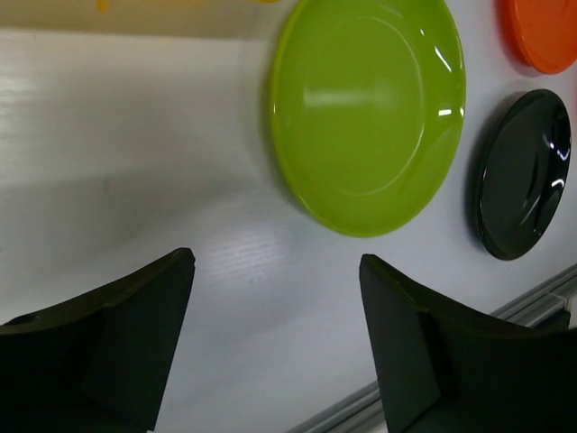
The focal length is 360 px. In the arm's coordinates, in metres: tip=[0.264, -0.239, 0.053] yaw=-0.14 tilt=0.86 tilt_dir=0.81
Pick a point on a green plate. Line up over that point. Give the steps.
Green plate: pixel (367, 107)
Spot straight below the gripper: (232, 237)
Error right in the image ≈ 0.085 m
Error up in the image ≈ 0.069 m
Image right, in the arm's axes = (cos(yaw), sin(yaw)) = (cos(-0.14), sin(-0.14)) = (0.990, -0.140)
Image up, in the arm's axes = (-sin(yaw), cos(yaw)) = (0.140, 0.990)
Move = error right × image right + error up × image up = 0.085 × (0.990, -0.140) + 0.069 × (0.140, 0.990) = (0.094, 0.056) m
Target = tip + move = (0.264, -0.239) + (0.094, 0.056) = (0.358, -0.183) m
Distance to move = √(0.094² + 0.056²) = 0.109 m
Lined up before moving (within 0.02 m)? 0.109 ≥ 0.02, so no
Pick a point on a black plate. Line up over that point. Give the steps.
Black plate: pixel (521, 176)
Spot straight below the gripper: (232, 237)
Error right in the image ≈ 0.282 m
Error up in the image ≈ 0.020 m
Image right, in the arm's axes = (cos(yaw), sin(yaw)) = (cos(-0.14), sin(-0.14)) = (0.990, -0.140)
Image up, in the arm's axes = (-sin(yaw), cos(yaw)) = (0.140, 0.990)
Move = error right × image right + error up × image up = 0.282 × (0.990, -0.140) + 0.020 × (0.140, 0.990) = (0.282, -0.020) m
Target = tip + move = (0.264, -0.239) + (0.282, -0.020) = (0.546, -0.259) m
Distance to move = √(0.282² + (-0.020)²) = 0.283 m
Lined up before moving (within 0.02 m)? 0.283 ≥ 0.02, so no
